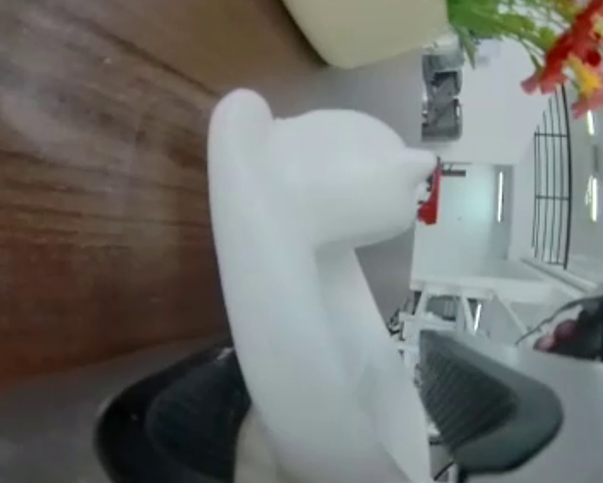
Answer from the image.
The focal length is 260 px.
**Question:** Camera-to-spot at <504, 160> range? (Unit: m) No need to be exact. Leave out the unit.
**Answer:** 3.2

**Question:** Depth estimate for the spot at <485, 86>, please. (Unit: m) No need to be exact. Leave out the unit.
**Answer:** 3.0

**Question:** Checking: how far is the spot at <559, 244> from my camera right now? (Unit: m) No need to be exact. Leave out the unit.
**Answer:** 4.1

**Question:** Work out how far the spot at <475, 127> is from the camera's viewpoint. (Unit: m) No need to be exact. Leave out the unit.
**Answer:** 3.2

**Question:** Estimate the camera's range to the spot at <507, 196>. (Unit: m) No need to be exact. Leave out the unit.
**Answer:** 4.7

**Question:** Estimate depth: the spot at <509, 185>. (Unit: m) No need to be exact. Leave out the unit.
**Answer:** 4.6

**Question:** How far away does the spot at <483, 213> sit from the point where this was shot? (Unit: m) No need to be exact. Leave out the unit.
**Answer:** 5.1

